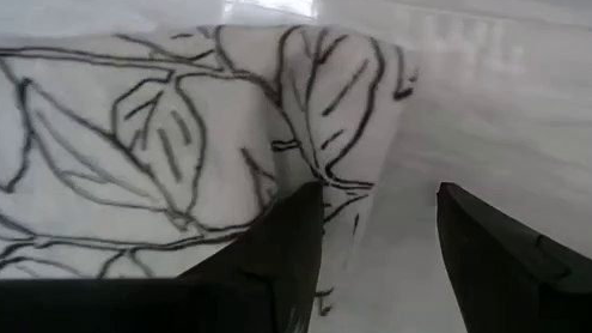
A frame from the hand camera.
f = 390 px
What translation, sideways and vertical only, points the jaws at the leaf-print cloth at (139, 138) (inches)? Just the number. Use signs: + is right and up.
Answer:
-2.6, 0.7
